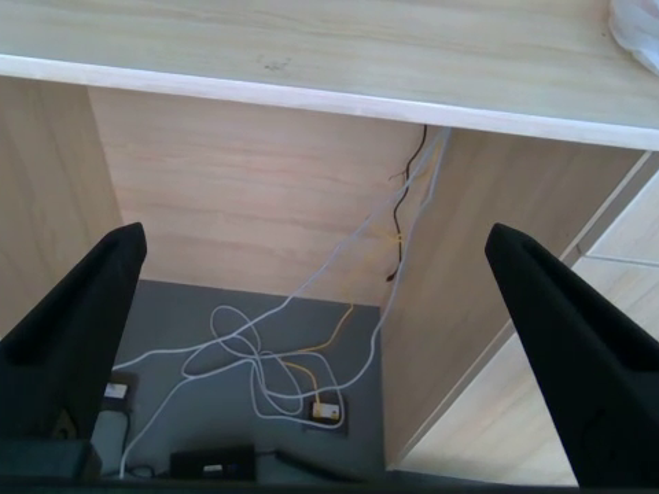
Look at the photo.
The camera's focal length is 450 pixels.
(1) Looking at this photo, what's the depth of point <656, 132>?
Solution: 38.6 cm
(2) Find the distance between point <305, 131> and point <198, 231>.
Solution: 41.4 cm
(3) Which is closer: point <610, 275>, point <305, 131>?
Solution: Point <610, 275>
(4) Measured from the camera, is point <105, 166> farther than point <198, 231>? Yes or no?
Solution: No
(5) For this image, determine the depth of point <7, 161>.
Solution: 66.7 cm
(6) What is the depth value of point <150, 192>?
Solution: 107.7 cm
